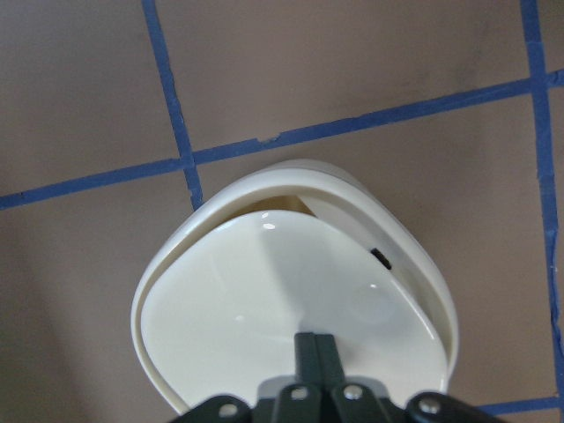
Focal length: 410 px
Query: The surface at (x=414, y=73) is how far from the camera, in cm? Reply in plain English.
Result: The distance between the lens and the surface at (x=414, y=73) is 26.9 centimetres.
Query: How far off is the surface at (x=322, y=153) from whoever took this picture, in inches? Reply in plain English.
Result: In camera coordinates, the surface at (x=322, y=153) has a depth of 11.3 inches.
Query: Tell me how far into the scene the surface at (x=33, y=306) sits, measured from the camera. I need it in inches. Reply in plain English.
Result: From where the picture was taken, the surface at (x=33, y=306) is about 13.2 inches away.
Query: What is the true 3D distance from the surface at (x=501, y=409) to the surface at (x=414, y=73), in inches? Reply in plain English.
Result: The surface at (x=501, y=409) and the surface at (x=414, y=73) are 10.3 inches apart.
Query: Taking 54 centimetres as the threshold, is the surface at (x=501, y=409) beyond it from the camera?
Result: no
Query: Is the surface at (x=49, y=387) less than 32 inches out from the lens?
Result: yes
